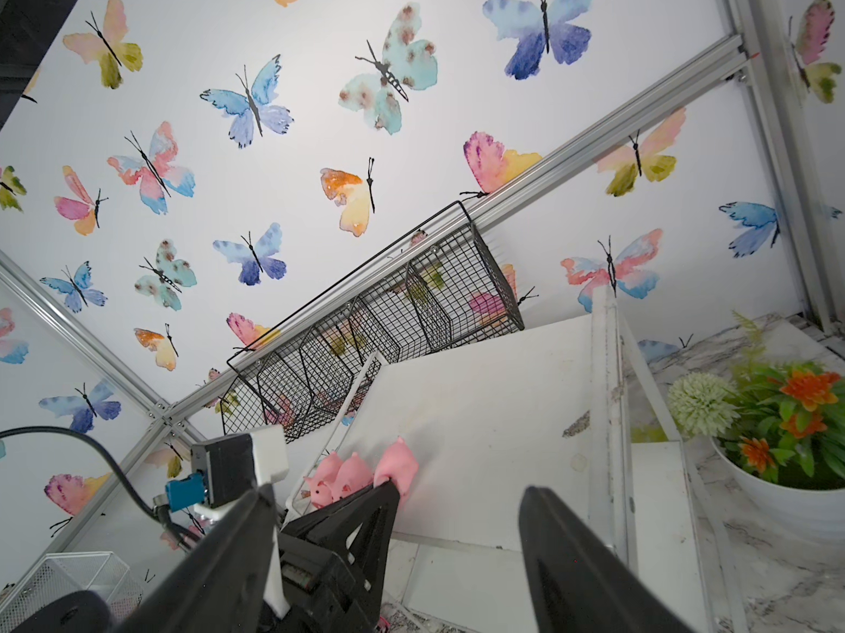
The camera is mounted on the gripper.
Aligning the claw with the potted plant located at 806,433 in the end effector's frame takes 37 cm to the right and 15 cm down.
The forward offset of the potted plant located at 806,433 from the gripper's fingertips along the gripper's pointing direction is 18 cm.
